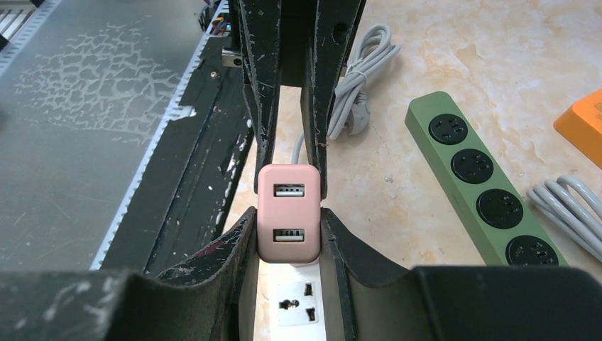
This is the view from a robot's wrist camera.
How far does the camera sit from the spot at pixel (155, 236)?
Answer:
33.4 cm.
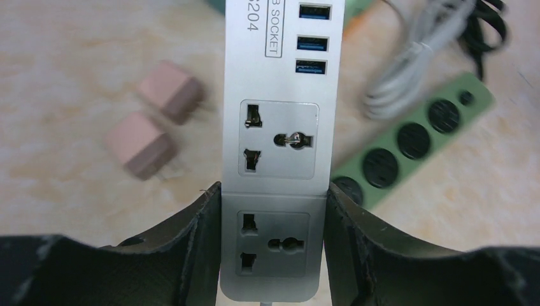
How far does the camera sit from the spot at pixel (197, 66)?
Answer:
27.6 cm.
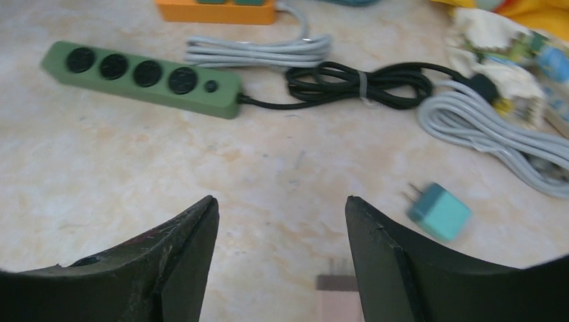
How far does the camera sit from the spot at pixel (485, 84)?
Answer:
32.3 cm.
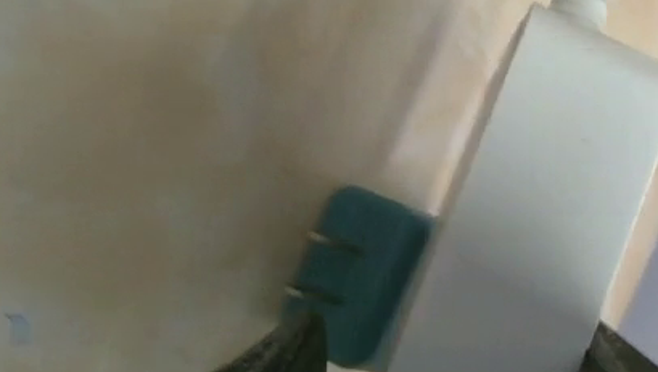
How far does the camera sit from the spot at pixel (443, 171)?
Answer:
21.1 cm.
